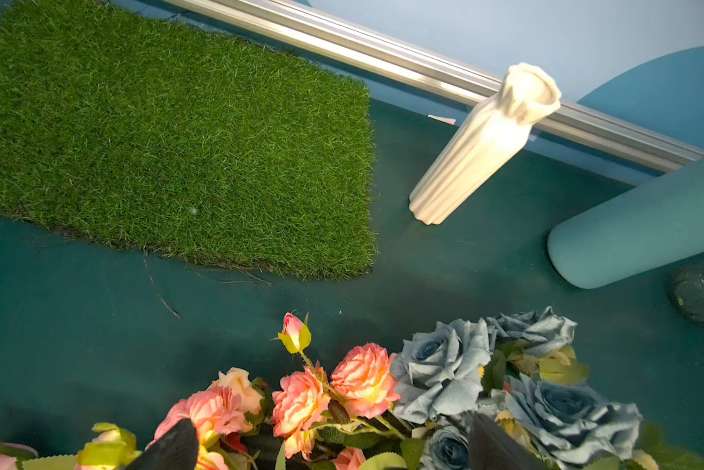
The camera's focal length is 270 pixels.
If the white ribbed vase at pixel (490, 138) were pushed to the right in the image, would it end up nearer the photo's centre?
No
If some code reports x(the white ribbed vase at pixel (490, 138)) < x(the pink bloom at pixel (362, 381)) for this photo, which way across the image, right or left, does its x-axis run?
Left
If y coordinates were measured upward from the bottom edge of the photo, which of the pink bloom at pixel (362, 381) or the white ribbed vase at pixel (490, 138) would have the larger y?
The white ribbed vase
